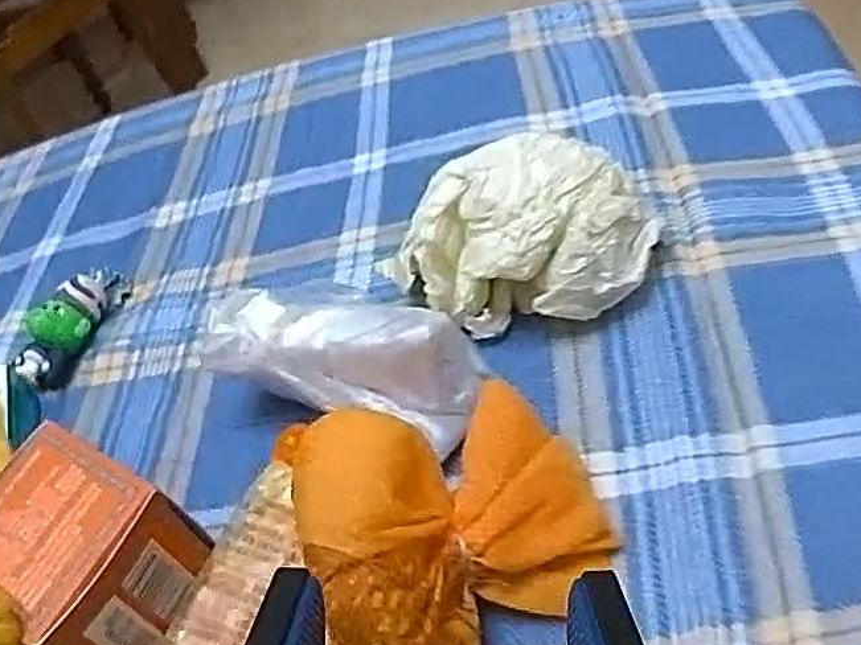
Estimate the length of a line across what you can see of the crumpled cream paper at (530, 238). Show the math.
Real size: about 5.8 cm
Opposite edges: (434, 174), (622, 299)
Apparent size = sqrt((622 - 434)^2 + (299 - 174)^2) = 226 px
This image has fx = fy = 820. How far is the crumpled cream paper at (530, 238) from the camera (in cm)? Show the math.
Depth = focal length * real size / apparent size = 820 * 5.8 / 226 = 21.0 cm
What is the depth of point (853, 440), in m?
0.172
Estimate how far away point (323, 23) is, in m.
1.774
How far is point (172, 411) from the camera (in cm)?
23.7
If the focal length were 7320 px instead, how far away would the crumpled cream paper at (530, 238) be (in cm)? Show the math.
Depth = focal length * real size / apparent size = 7320 * 5.8 / 226 = 187.9 cm
